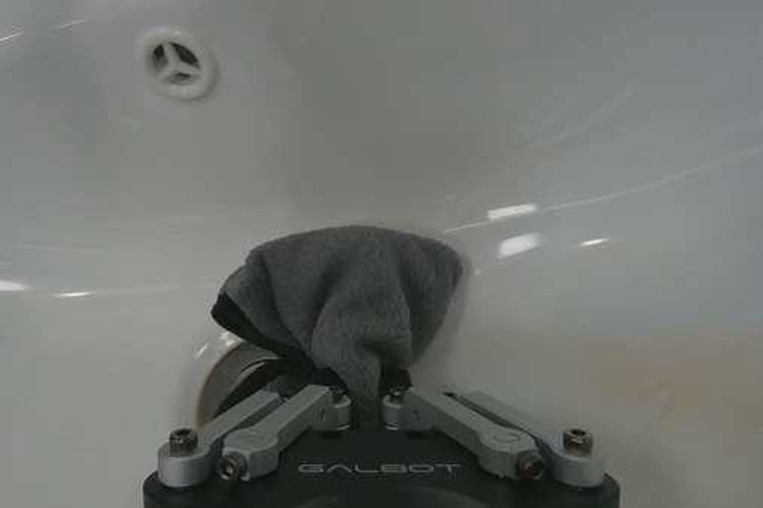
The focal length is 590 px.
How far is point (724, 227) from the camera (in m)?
0.18
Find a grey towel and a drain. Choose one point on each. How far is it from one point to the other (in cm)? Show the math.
Grey towel: pixel (348, 301), depth ≈ 18.3 cm
Drain: pixel (178, 63), depth ≈ 21.6 cm
Offset across the image ≈ 10.4 cm
Depth offset = 21.6 - 18.3 = 3.3 cm
Straight-line distance = sqrt(offset across the image^2 + depth offset^2) = sqrt(10.4^2 + 3.3^2) = 10.9 cm
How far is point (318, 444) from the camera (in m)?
0.13
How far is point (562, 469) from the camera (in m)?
0.12
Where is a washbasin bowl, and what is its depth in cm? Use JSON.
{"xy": [556, 78], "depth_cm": 19.0}
